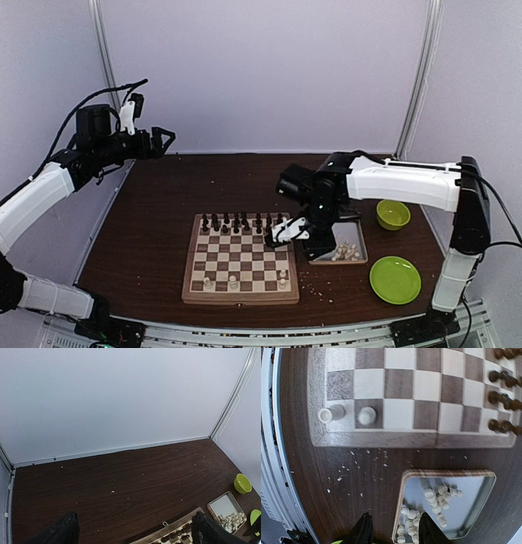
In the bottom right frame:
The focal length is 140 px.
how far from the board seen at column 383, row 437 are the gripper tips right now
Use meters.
Approximately 0.082 m.

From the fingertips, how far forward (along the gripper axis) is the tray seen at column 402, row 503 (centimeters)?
7.9 cm forward.

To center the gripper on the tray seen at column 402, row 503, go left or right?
The answer is right.

